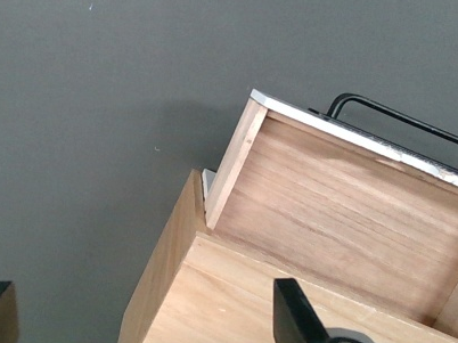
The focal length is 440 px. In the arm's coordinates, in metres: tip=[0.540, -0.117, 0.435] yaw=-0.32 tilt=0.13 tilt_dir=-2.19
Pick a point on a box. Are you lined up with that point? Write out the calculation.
Box: at (262, 341)
Spot straight below the gripper: (179, 117)
Offset right in the image ≈ 0.086 m
Offset up in the image ≈ -0.192 m
Image right, in the arm's axes = (cos(yaw), sin(yaw)) = (cos(-0.32), sin(-0.32)) = (0.949, -0.315)
Image up, in the arm's axes = (-sin(yaw), cos(yaw)) = (0.315, 0.949)
Move = offset right × image right + offset up × image up = 0.086 × (0.949, -0.315) + (-0.192) × (0.315, 0.949) = (0.021, -0.209) m
New position = tip + move = (0.540, -0.117) + (0.021, -0.209) = (0.561, -0.326) m
Distance to move = √(0.021² + (-0.209)²) = 0.210 m
Lined up (within 0.02 m)? 0.210 ≥ 0.02, so no
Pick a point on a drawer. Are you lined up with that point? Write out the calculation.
Drawer: at (352, 218)
Spot straight below the gripper: (179, 117)
Offset right in the image ≈ 0.194 m
Offset up in the image ≈ -0.095 m
Image right, in the arm's axes = (cos(yaw), sin(yaw)) = (cos(-0.32), sin(-0.32)) = (0.949, -0.315)
Image up, in the arm's axes = (-sin(yaw), cos(yaw)) = (0.315, 0.949)
Move = offset right × image right + offset up × image up = 0.194 × (0.949, -0.315) + (-0.095) × (0.315, 0.949) = (0.154, -0.151) m
New position = tip + move = (0.540, -0.117) + (0.154, -0.151) = (0.694, -0.268) m
Distance to move = √(0.154² + (-0.151)²) = 0.216 m
Lined up (within 0.02 m)? 0.216 ≥ 0.02, so no
